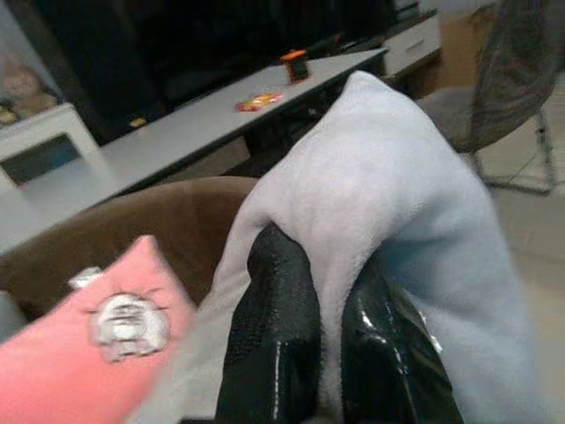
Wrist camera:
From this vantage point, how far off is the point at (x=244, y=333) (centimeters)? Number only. 6
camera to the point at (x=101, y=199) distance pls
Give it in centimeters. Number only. 82
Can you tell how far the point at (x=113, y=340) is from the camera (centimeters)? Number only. 39
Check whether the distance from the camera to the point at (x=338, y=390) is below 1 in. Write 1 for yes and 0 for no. 0
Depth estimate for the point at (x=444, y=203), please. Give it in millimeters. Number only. 84
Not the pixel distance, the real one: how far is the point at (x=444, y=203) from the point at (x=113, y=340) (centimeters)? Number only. 41
